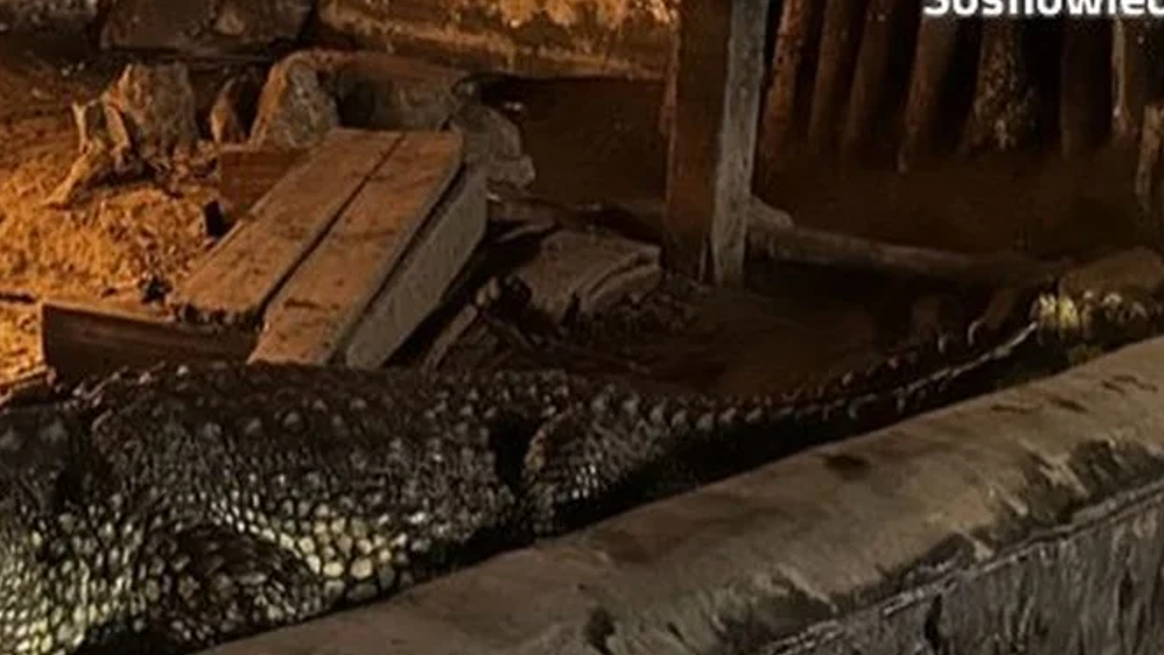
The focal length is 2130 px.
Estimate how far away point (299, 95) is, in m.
6.79
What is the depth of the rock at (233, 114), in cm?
713.3
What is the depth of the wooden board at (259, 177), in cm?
635.2
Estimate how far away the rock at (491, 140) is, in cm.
660.9
